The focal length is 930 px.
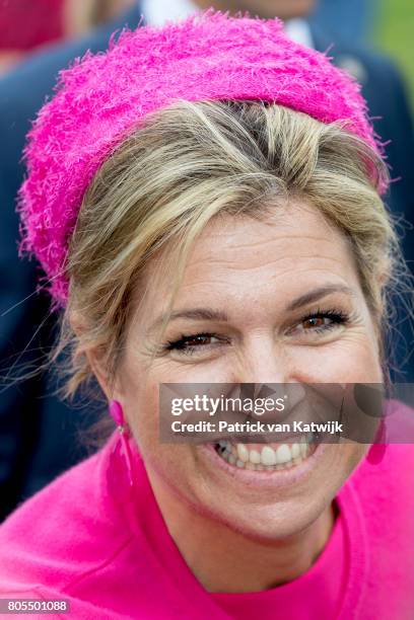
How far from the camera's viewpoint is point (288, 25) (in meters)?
3.64

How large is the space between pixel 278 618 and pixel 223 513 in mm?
351

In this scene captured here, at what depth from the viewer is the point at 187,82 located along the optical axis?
186 cm

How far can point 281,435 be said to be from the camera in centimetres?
175

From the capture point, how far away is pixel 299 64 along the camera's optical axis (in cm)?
194

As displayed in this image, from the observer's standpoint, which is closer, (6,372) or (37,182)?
(37,182)

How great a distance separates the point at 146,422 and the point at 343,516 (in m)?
0.62

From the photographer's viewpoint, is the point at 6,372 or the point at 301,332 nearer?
the point at 301,332

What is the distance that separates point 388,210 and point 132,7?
4.27 ft

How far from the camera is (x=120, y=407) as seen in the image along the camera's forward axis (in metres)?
2.01

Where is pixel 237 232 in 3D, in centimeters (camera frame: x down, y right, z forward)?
(-15, 6, 176)

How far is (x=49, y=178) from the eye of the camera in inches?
78.2

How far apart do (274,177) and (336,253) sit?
7.7 inches

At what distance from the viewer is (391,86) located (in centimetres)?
373

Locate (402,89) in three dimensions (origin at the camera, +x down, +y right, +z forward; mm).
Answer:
(-896, 793, 3775)

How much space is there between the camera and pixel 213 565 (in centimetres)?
204

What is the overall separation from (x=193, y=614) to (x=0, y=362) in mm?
1361

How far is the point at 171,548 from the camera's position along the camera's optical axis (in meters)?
2.01

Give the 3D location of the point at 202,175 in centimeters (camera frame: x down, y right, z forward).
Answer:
(-26, -1, 177)

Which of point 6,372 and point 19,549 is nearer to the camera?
point 19,549

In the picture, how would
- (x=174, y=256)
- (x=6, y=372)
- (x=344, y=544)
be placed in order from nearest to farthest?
(x=174, y=256) < (x=344, y=544) < (x=6, y=372)

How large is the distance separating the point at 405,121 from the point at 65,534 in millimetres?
2331

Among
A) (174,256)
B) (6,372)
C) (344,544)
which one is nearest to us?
(174,256)
